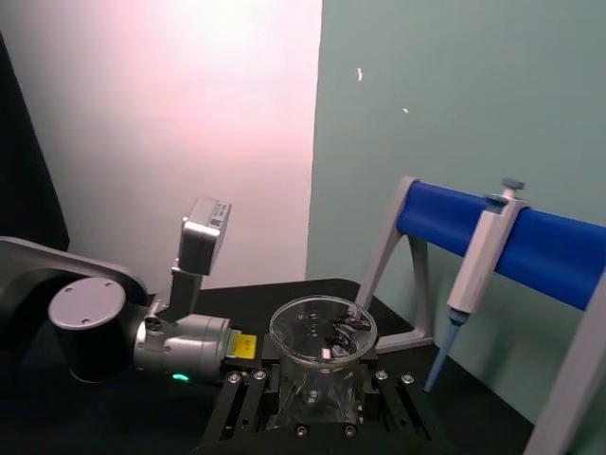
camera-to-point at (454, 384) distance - 51.2 centimeters
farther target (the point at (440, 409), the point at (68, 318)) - the point at (440, 409)
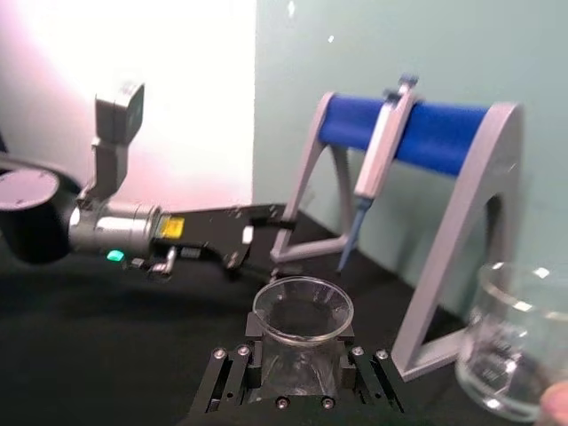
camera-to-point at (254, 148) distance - 109.7 centimeters
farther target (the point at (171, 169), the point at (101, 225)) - the point at (171, 169)
